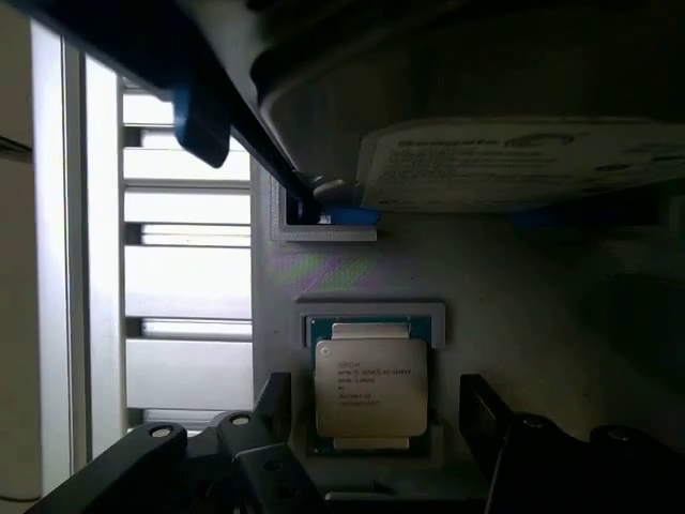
measured distance the surface at <558, 266> to the cpu @ <369, 389>: 8.8 cm
the surface at <233, 317> → the surface at <111, 57> length: 15.1 cm
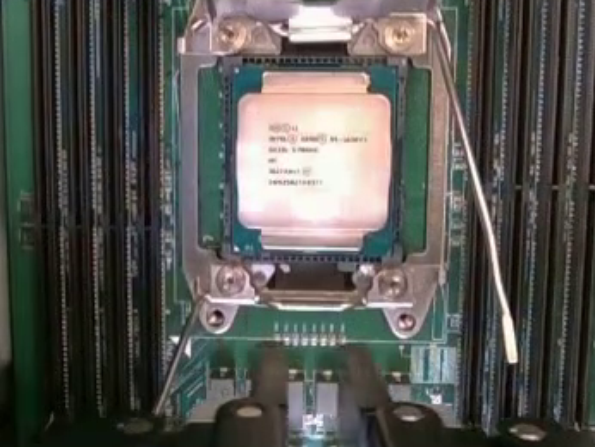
measured distance the cpu @ <315, 165> to the surface at <454, 141>: 4.1 cm
the surface at <33, 148> → the surface at <582, 181> length: 15.9 cm
